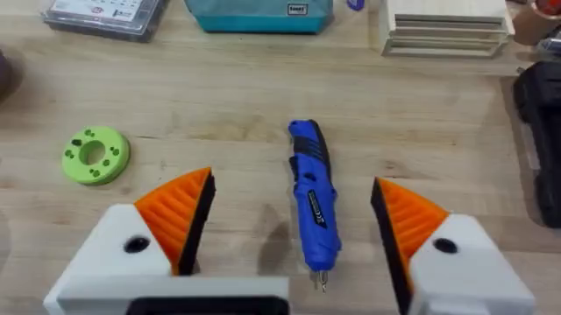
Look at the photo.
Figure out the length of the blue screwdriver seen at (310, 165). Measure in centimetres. 21.4 centimetres
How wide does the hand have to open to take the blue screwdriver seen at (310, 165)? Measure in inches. 1.8 inches
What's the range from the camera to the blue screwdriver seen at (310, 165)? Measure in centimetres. 42.8 centimetres
